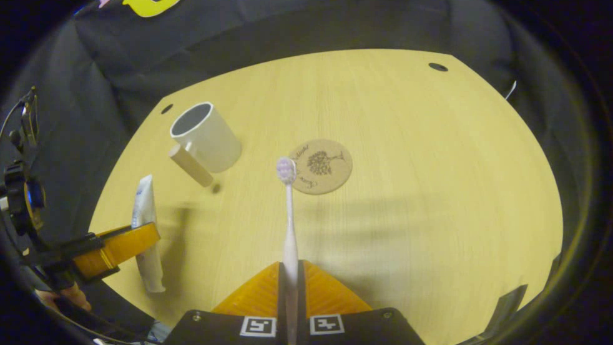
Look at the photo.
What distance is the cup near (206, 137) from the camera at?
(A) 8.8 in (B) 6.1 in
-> A
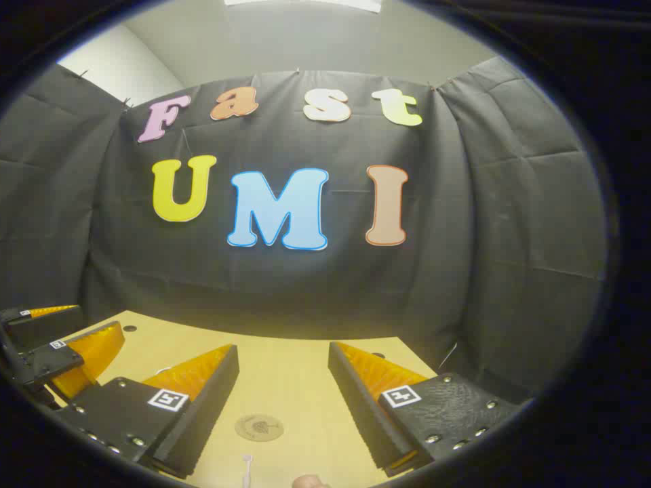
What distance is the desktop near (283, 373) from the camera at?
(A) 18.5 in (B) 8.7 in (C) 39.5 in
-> A
